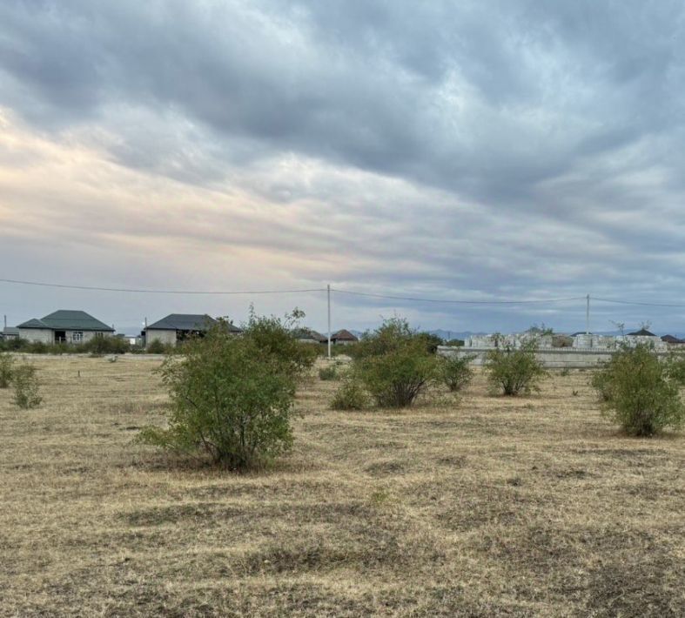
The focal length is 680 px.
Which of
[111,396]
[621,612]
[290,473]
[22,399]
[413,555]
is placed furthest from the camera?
[111,396]

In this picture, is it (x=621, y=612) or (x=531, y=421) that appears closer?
(x=621, y=612)

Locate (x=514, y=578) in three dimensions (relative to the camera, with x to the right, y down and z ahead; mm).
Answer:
(1167, 1825, 4578)

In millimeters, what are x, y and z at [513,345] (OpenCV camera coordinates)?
(5609, 1188, 22219)

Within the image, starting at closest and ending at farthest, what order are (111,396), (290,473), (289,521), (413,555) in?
(413,555)
(289,521)
(290,473)
(111,396)

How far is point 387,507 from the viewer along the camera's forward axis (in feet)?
21.0

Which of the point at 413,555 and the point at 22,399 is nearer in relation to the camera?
the point at 413,555

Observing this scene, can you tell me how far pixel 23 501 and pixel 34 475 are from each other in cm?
135

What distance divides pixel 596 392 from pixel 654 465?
40.9 feet

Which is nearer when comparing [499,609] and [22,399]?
[499,609]

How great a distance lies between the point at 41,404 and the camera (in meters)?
16.3

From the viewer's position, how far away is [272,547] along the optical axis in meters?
5.23

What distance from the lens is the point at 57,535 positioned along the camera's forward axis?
217 inches

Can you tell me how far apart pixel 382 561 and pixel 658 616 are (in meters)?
1.83

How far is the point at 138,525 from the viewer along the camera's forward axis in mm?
5840

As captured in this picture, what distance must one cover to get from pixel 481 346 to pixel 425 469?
3726 centimetres

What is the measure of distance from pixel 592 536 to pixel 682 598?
128cm

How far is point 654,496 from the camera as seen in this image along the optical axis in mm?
6895

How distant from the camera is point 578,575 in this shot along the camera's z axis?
4.63m

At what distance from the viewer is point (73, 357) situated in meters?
57.8

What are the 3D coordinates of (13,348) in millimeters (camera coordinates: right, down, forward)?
(-34534, 4157, 70938)

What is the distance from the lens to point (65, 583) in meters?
4.47

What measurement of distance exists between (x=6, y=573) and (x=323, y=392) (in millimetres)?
16502
